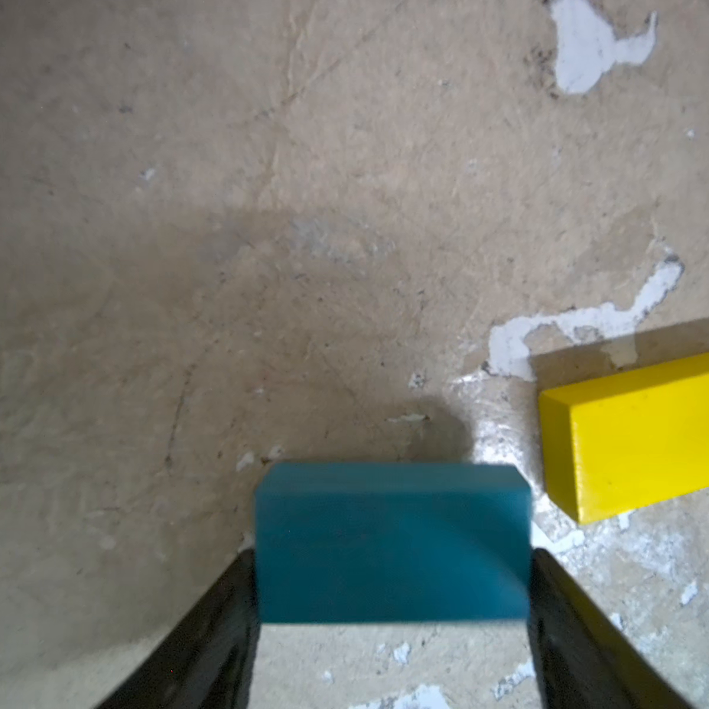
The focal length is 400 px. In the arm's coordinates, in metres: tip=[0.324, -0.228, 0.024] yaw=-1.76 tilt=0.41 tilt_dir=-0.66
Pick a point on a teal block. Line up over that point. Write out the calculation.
Teal block: pixel (386, 542)
Going straight down, the gripper lands at: (400, 573)
Offset right in the picture: about -0.004 m
Offset up in the picture: about 0.012 m
Picture right, in the arm's axes = (cos(yaw), sin(yaw)) = (cos(-1.76), sin(-1.76)) = (-0.188, -0.982)
Picture up, in the arm's axes = (-sin(yaw), cos(yaw)) = (0.982, -0.188)
Move = offset right * picture right + offset up * picture up = -0.004 * (-0.188, -0.982) + 0.012 * (0.982, -0.188) = (0.013, 0.002) m
Target = tip + move = (0.324, -0.228) + (0.013, 0.002) = (0.337, -0.226) m
Distance to move = sqrt(0.013^2 + 0.002^2) = 0.013 m
Lined up already (within 0.02 m)? 0.013 < 0.02, so yes
